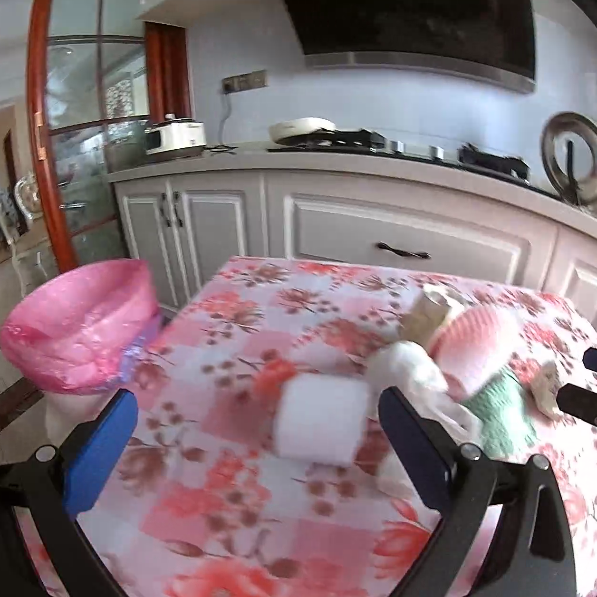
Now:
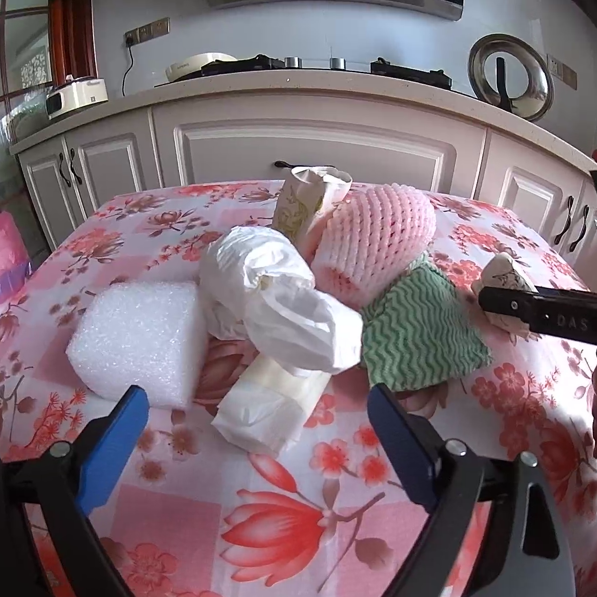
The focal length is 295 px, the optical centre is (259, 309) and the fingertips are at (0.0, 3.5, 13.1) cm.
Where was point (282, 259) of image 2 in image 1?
[432, 376]
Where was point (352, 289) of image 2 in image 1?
[460, 389]
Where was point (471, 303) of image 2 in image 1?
[530, 396]
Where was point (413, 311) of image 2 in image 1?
[495, 408]
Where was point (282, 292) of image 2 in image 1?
[439, 402]
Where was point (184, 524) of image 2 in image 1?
[345, 544]
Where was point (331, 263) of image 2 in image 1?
[448, 367]
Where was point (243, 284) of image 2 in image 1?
[410, 391]
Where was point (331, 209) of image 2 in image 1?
[449, 325]
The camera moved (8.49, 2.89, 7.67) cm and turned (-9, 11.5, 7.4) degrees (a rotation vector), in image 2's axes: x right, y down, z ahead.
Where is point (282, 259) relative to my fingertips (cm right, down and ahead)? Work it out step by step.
Same point in image 1: (432, 376)
Lens distortion: too large to triangulate
Depth by eye ≈ 15.6 cm
Right of the camera = (x - centre x) · depth / focal length = (282 - 259) · 15.6 / 295 = 1.2 cm
Down from the camera = (y - centre y) · depth / focal length = (259 - 309) · 15.6 / 295 = -2.6 cm
From the fingertips = (right, down, depth) - fingertips = (1.2, -2.6, 15.6) - (0.0, 3.5, 13.1) = (1.2, -6.1, 2.5) cm
Between the fingers? no
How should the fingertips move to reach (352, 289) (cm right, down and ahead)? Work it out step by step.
Same point in image 1: (460, 389)
Lens distortion: too large to triangulate
Depth by eye ≈ 18.1 cm
Right of the camera ≈ 6.0 cm
Down from the camera ≈ -1.3 cm
From the fingertips = (right, down, depth) - fingertips = (6.0, -1.3, 18.1) - (0.0, 3.5, 13.1) = (6.0, -4.8, 5.0) cm
Between the fingers? no
